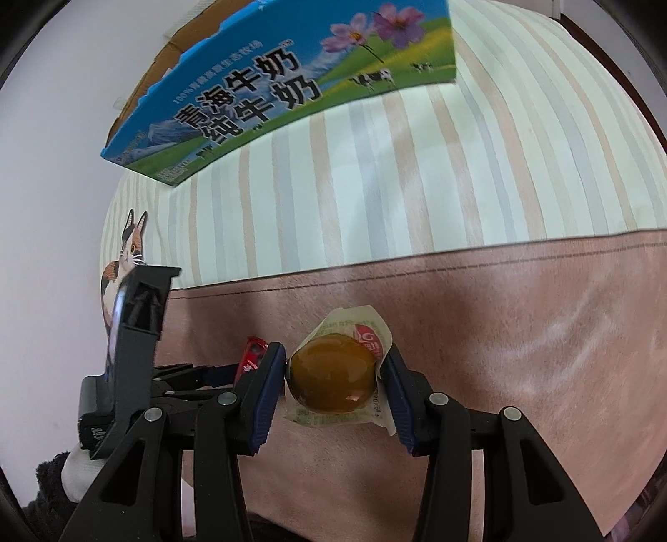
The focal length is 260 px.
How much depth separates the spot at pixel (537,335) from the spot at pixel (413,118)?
0.031 meters
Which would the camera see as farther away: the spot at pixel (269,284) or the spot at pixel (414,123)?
The spot at pixel (269,284)
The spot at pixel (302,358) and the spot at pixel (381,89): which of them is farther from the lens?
The spot at pixel (381,89)
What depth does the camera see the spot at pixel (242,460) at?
0.243 meters
